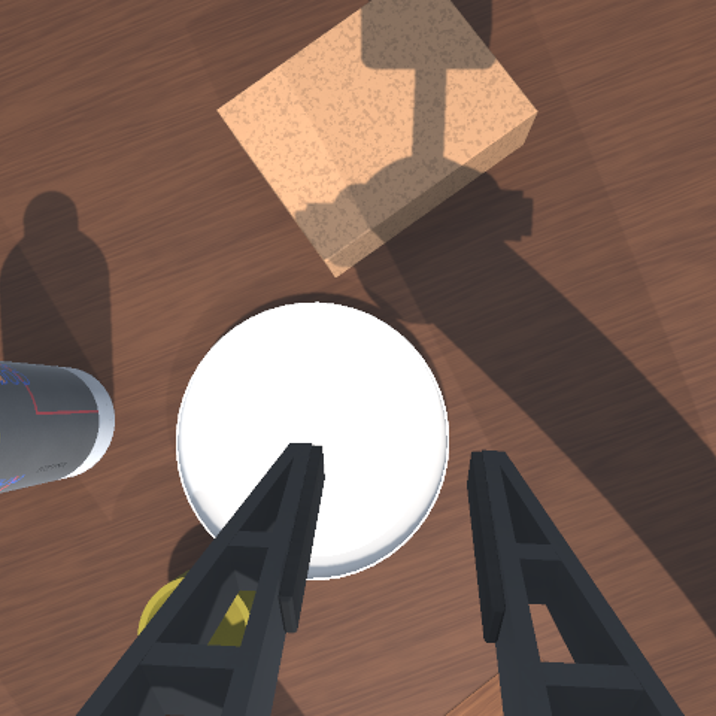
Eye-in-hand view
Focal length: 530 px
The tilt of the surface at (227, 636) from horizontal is 0°.
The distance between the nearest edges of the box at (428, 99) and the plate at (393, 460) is 1.6 cm.
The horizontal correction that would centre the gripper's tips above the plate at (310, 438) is 5.0 cm.
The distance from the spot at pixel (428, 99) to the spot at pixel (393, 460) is 18.6 cm.
